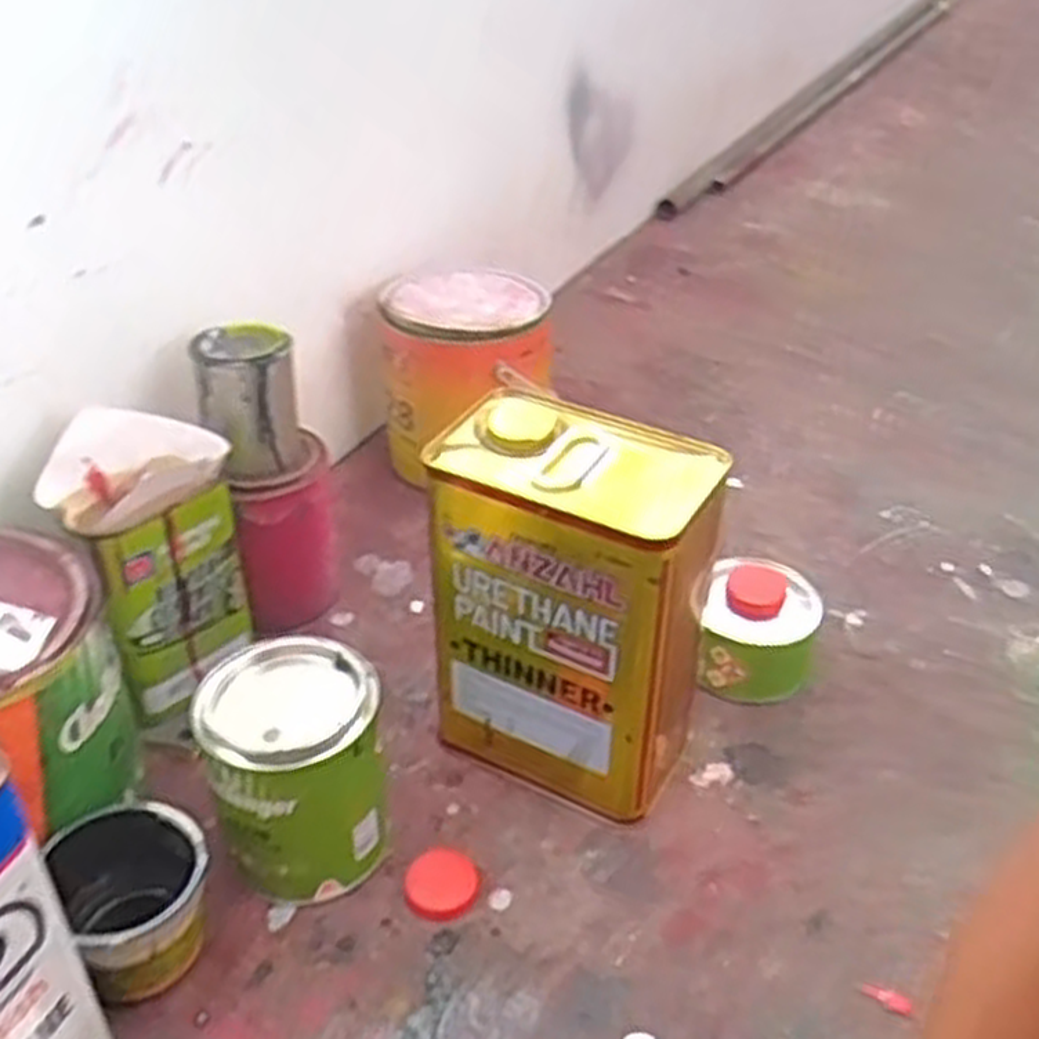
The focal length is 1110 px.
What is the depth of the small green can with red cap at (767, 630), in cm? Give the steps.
Edge pixels: (760, 559), (760, 704)
Actual size ≈ 11.2 cm
Apparent size = 704 - 559 = 145 px
Depth = focal length × actual size / apparent size = 1110 × 11.2 / 145 = 85.7 cm
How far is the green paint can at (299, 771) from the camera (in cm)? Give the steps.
Edge pixels: (287, 635), (287, 903)
Actual size ≈ 16.7 cm
Apparent size = 903 - 635 = 268 px
Depth = focal length × actual size / apparent size = 1110 × 16.7 / 268 = 69.2 cm
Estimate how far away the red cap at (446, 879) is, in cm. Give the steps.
Edge pixels: (403, 883), (480, 883)
Actual size ≈ 4.9 cm
Apparent size = 480 - 403 = 77 px
Depth = focal length × actual size / apparent size = 1110 × 4.9 / 77 = 70.6 cm
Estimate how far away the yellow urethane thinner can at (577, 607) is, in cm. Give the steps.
Edge pixels: (577, 404), (577, 803)
Actual size ≈ 26.4 cm
Apparent size = 803 - 404 = 399 px
Depth = focal length × actual size / apparent size = 1110 × 26.4 / 399 = 73.4 cm
